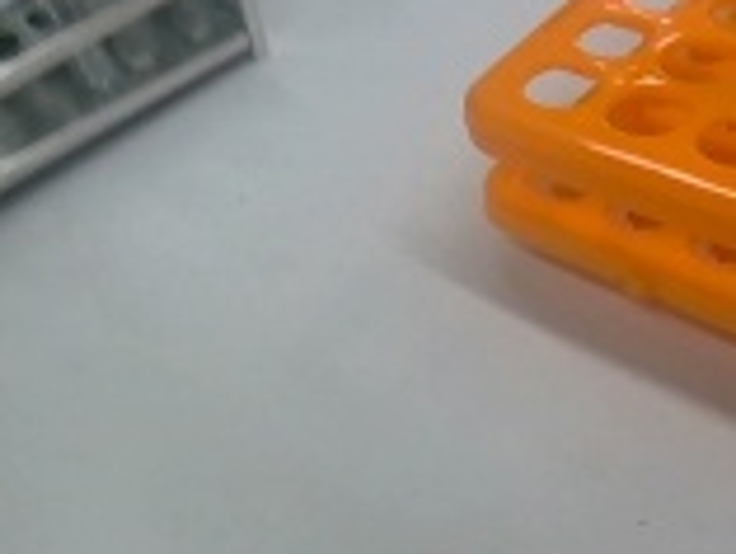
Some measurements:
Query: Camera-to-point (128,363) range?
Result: Approx. 26.6 centimeters
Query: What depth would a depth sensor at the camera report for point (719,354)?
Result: Approx. 23.7 centimeters
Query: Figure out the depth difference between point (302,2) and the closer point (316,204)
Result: Approx. 8.8 centimeters
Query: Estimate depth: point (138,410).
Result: Approx. 25.3 centimeters
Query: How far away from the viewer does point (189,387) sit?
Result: Approx. 25.7 centimeters
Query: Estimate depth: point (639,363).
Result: Approx. 23.9 centimeters
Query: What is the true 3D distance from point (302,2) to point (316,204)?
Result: Approx. 12.0 centimeters
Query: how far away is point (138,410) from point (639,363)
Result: Approx. 12.3 centimeters
